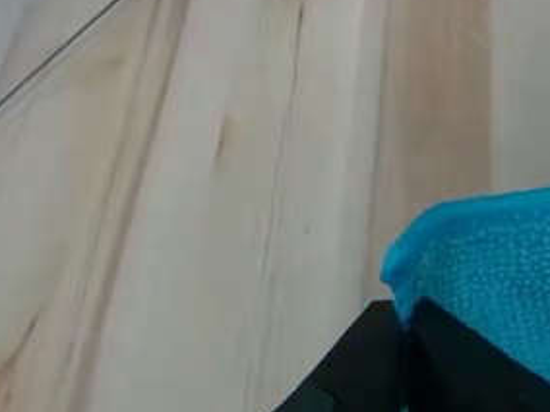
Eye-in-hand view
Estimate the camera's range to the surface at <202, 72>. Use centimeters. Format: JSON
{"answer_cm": 23.0}
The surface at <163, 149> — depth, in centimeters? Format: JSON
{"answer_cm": 21.9}
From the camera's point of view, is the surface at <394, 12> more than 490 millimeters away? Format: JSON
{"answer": false}
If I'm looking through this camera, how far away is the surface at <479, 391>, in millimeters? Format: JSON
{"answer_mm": 68}
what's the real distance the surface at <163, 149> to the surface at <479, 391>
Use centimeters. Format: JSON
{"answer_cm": 16.8}
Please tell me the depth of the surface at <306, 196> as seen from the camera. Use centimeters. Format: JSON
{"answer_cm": 19.6}
